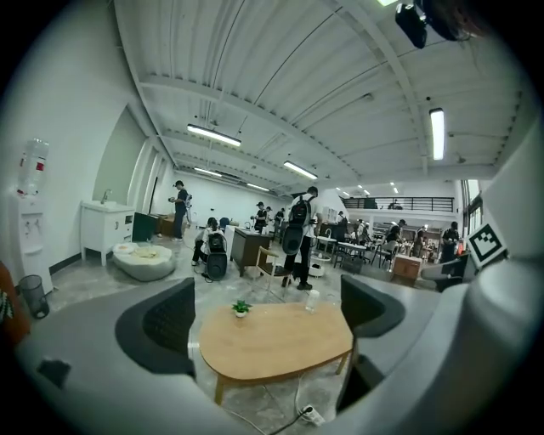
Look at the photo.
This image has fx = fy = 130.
distance the spot at (317,289) and the spot at (169,147)
Give it in metres. Answer in a sentence.
Measured in 3D, the distance from the spot at (317,289) to the spot at (169,147) is 5.7 m.
Distance of the spot at (363,142) relative to the spot at (197,216), in metres? Answer in a sentence.
distance from the spot at (197,216) to the spot at (363,142) is roughly 5.7 m
Please report the distance between the lens and the spot at (177,132). Give it in metres. Answer in a sentence.
The spot at (177,132) appears at a camera distance of 2.7 m.
Can you tell if the spot at (197,216) is more than 2 m away from the camera? Yes or no?
yes
From the camera's point of view, which is nearer: the spot at (201,286) or the spot at (317,289)? Answer in a sentence.
Depth-wise, of the spot at (201,286) and the spot at (317,289), the nearer is the spot at (201,286).
Estimate how far from the lens the spot at (363,142) is. Give it in metres. Answer in a sentence.
The distance from the camera to the spot at (363,142) is 2.0 m.
does the spot at (169,147) sit closer to the lens than the spot at (289,291) does
Yes or no?
no
